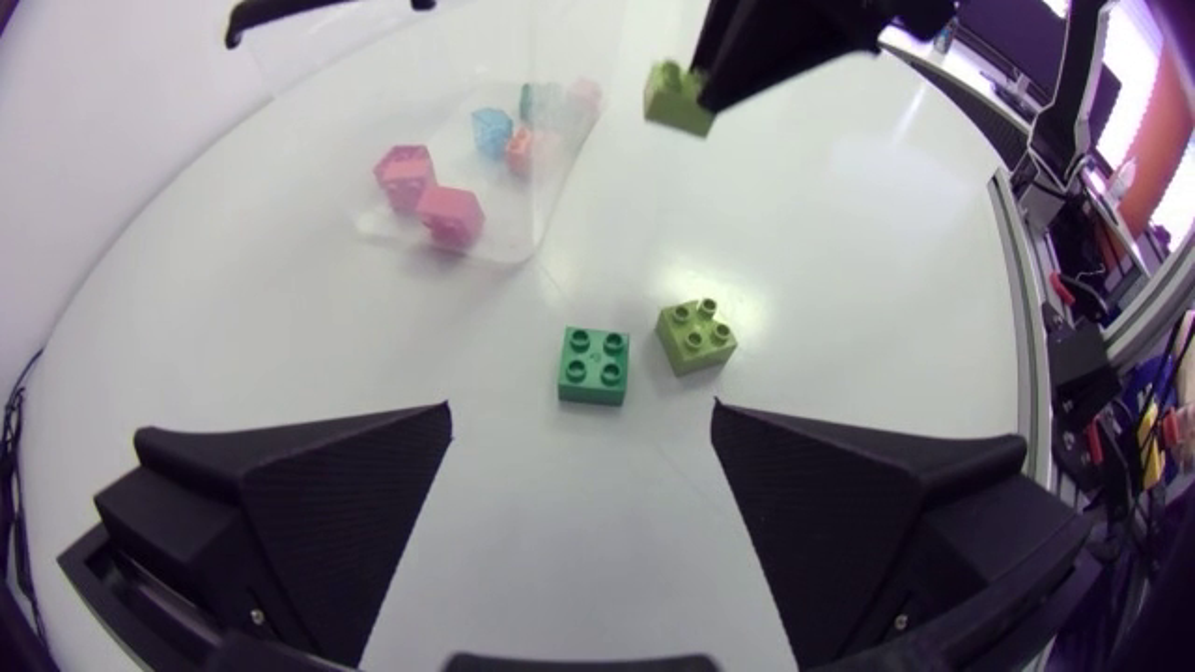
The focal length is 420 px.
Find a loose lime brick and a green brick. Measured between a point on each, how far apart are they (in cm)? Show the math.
Loose lime brick: pixel (697, 336), depth ≈ 20.4 cm
Green brick: pixel (596, 363), depth ≈ 19.8 cm
Difference across the image ≈ 5.2 cm
Depth difference = 20.4 - 19.8 = 0.6 cm
Straight-line distance = √(difference across the image² + depth difference²) = √(5.2² + 0.6²) = 5.2 cm
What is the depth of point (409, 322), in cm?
22.9
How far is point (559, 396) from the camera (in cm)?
20.3
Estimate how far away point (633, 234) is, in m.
0.27
